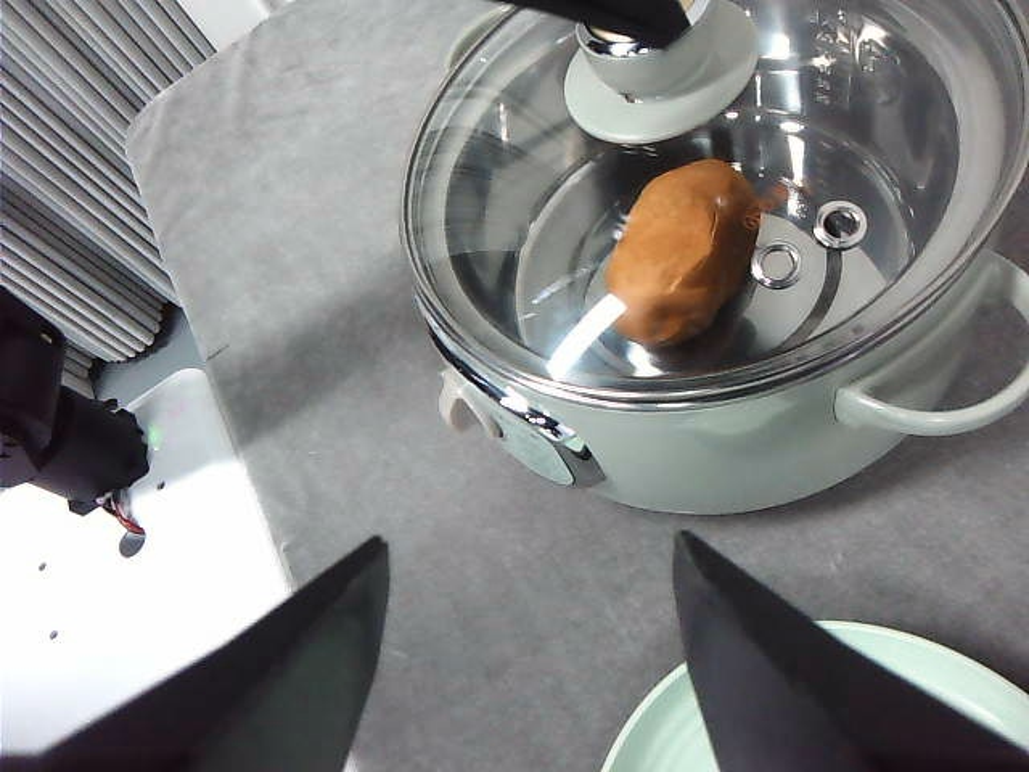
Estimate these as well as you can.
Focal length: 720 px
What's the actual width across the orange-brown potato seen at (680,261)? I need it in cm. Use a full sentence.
The true width of the orange-brown potato seen at (680,261) is 6.0 cm.
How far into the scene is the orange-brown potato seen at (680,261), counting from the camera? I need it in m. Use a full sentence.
From where the picture was taken, the orange-brown potato seen at (680,261) is about 0.307 m away.
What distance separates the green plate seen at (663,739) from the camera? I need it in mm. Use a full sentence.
Relative to the camera, the green plate seen at (663,739) sits at a depth of 309 mm.
